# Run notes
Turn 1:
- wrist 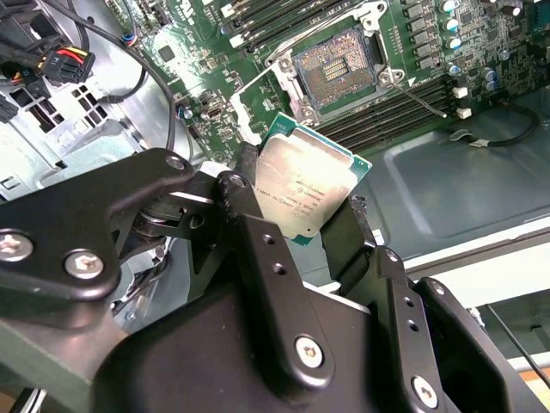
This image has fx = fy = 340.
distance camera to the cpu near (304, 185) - 144 mm
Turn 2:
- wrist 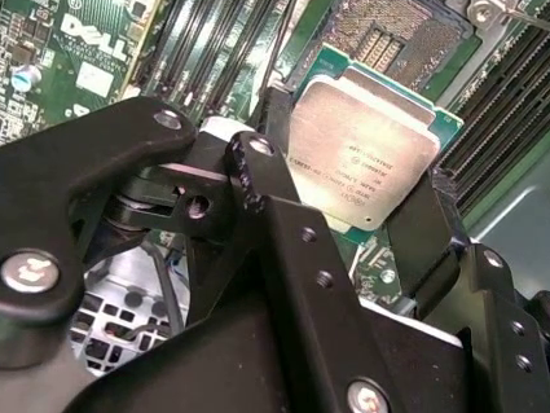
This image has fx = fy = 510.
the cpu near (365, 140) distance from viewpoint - 141 mm
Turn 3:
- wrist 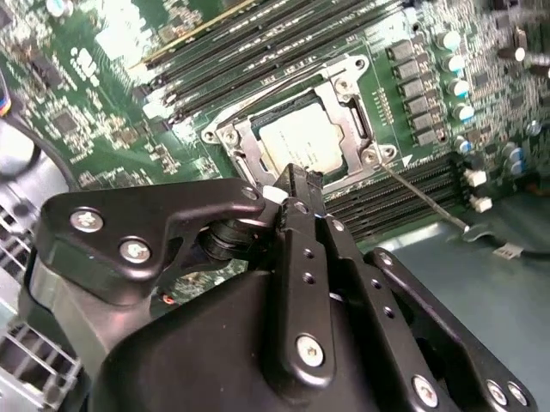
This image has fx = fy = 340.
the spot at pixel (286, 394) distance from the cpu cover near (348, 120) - 160 mm
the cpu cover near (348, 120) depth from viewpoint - 192 mm
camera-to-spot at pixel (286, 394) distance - 60 mm
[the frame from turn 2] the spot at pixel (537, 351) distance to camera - 90 mm
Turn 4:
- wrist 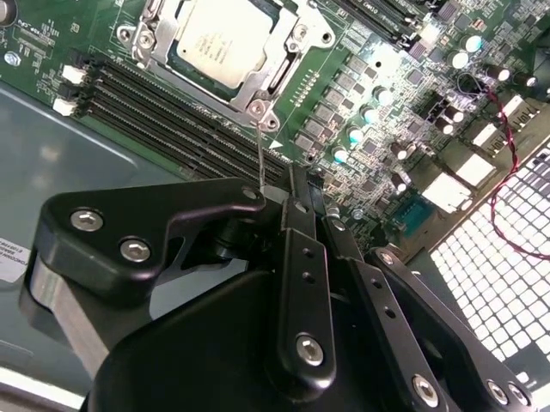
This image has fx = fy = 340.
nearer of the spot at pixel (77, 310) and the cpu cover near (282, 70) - the spot at pixel (77, 310)
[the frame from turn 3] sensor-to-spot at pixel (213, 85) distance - 188 mm
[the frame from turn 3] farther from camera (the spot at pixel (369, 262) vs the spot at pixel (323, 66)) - the spot at pixel (323, 66)
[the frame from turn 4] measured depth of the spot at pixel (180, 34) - 177 mm
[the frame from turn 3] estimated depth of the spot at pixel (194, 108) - 194 mm
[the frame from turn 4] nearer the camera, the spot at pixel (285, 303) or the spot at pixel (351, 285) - the spot at pixel (285, 303)
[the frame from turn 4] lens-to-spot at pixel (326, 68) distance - 189 mm
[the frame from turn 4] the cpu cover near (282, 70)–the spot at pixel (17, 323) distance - 162 mm
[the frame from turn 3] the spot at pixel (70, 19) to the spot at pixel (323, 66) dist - 134 mm
